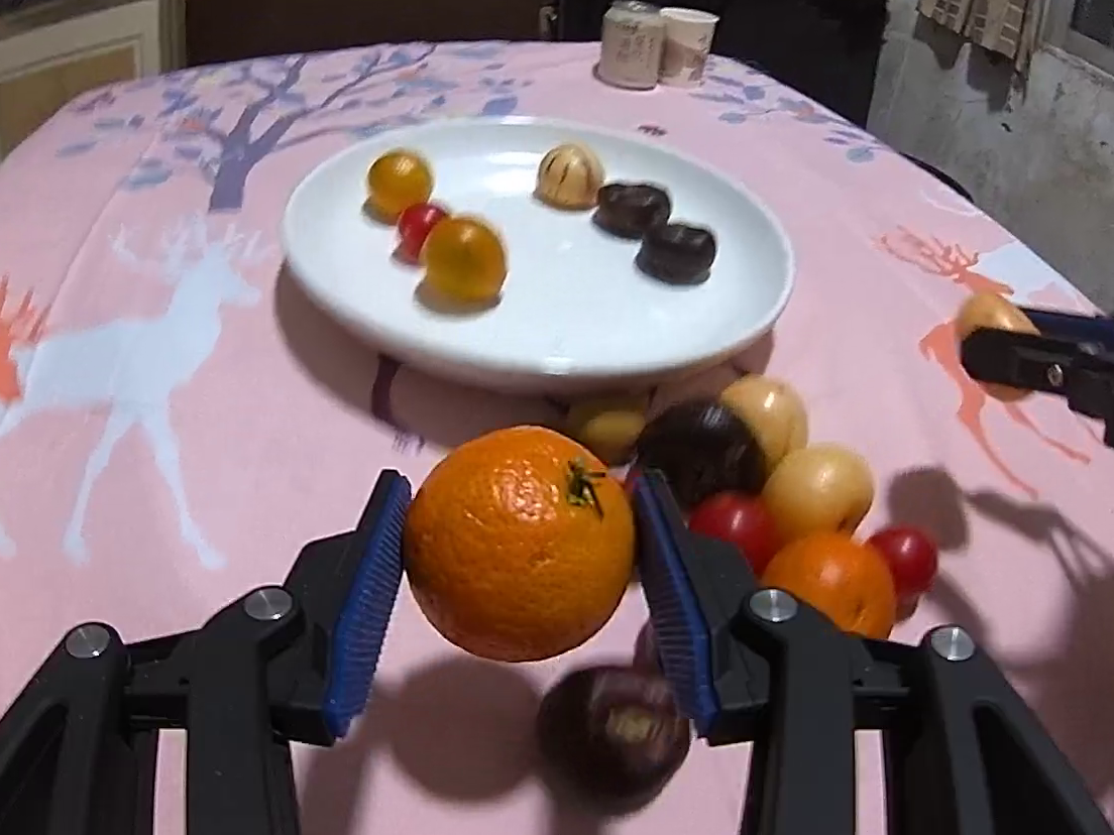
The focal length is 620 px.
From the viewpoint of someone looking back toward the camera, is the orange at [519, 527] left of the paper cup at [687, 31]?
A: no
B: yes
A
If a pointer landed on the paper cup when it was meant for the orange at [519, 527], which direction would correct it, right or left?
A: left
B: right
A
In a top-to-bottom list of what's in the photo, would the orange at [519, 527] be placed ahead of the paper cup?
A: yes
B: no
B
